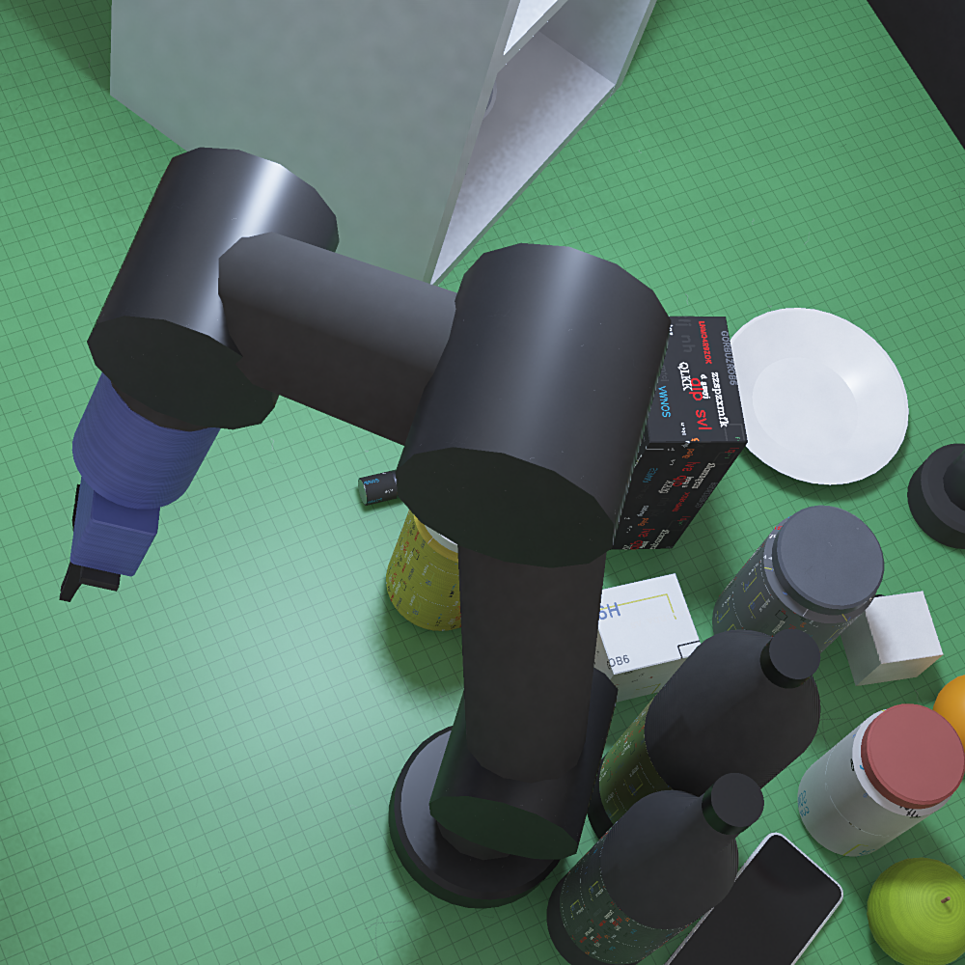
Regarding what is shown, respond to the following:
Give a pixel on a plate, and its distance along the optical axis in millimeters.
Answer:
(817, 396), 1484 millimeters

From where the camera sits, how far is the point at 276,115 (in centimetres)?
135.9

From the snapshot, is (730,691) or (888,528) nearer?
(730,691)

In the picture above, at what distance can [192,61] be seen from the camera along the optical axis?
4.508ft

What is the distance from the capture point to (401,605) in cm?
132.3

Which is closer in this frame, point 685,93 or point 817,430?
point 817,430

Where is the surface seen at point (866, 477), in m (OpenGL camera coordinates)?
(0.296, 0.004, -1.437)

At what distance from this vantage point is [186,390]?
0.900 m

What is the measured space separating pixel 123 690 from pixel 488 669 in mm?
408

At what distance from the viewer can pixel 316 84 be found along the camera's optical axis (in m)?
1.300

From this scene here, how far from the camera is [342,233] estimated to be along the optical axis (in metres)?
1.422

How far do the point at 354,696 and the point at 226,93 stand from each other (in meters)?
0.455

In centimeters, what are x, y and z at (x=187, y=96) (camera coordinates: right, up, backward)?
(-22.4, 29.3, -141.3)

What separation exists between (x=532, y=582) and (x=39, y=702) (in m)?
0.534

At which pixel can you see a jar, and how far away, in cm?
(805, 577), 125.2 cm

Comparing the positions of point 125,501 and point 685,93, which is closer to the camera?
point 125,501

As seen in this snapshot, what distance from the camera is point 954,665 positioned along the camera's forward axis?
1409 millimetres

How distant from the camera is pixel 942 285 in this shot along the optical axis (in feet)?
5.118

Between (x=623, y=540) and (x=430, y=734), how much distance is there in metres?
0.208
